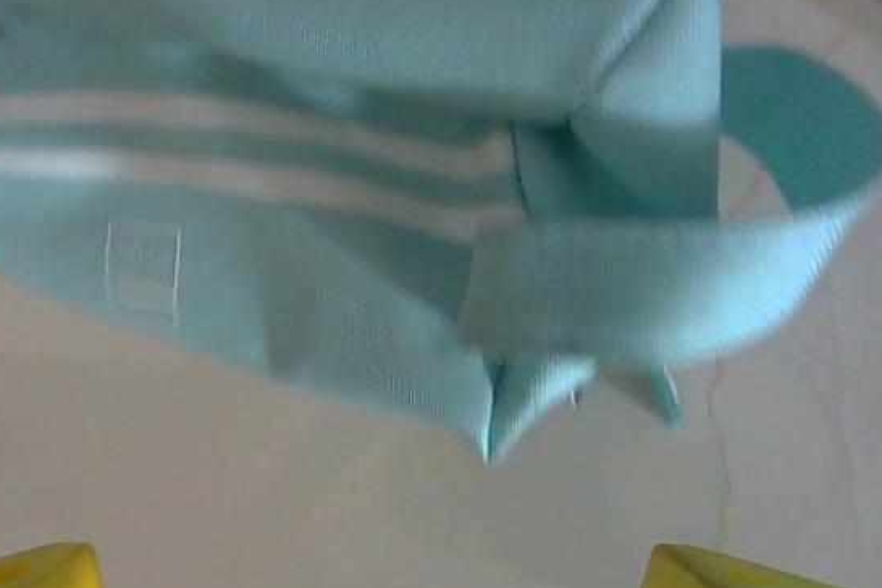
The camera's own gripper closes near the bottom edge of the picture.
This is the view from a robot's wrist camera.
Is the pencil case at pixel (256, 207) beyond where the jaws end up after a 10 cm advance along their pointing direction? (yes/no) No
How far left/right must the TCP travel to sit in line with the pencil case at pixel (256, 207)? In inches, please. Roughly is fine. 1 in to the left
